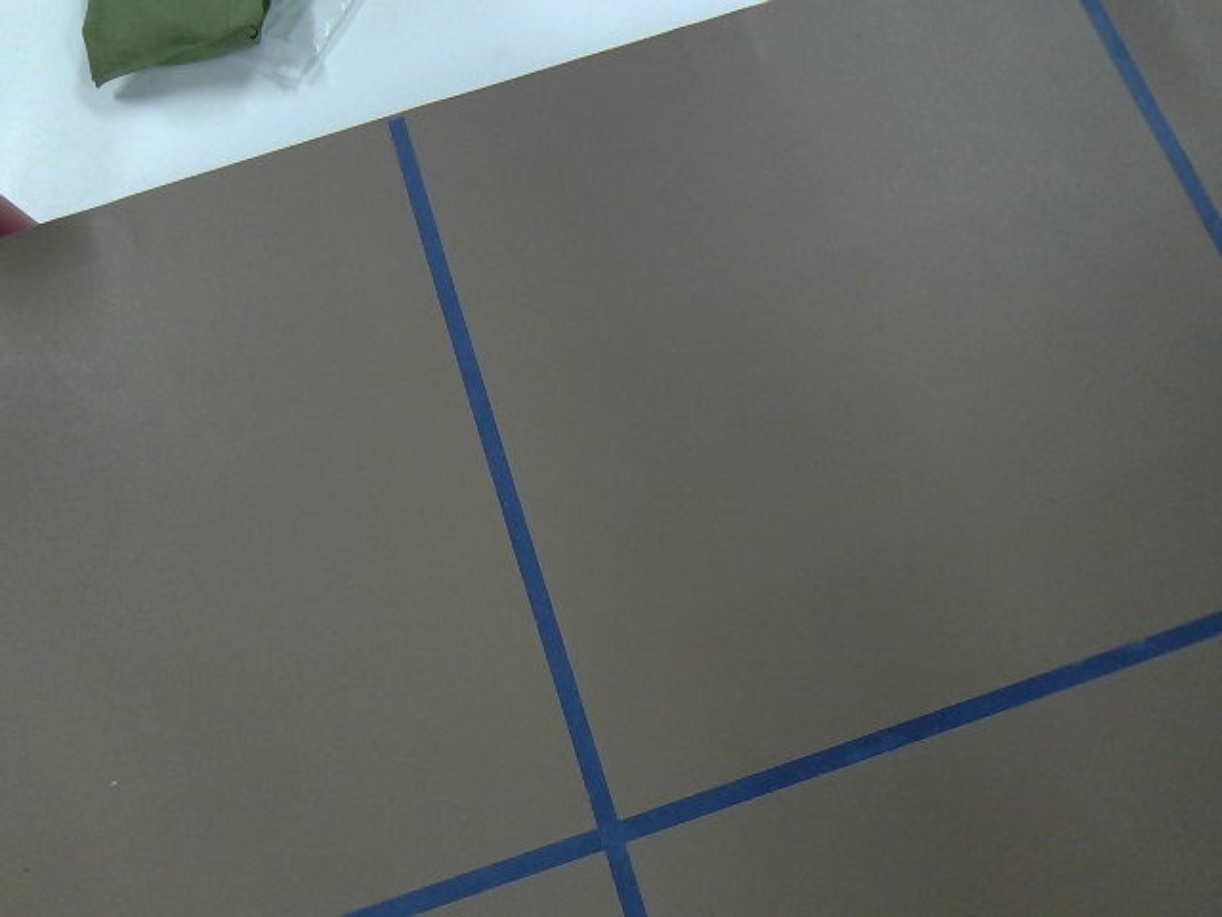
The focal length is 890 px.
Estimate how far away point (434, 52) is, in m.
0.621
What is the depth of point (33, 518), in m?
0.453
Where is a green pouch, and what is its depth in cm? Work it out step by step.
Location: (174, 37)
Edges: (84, 43), (258, 43)
Apparent size = 258 − 84 = 174 px
Physical size ≈ 11.3 cm
Distance from the camera = focal length × physical size / apparent size = 890 × 11.3 / 174 = 57.8 cm
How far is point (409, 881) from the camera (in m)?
0.408
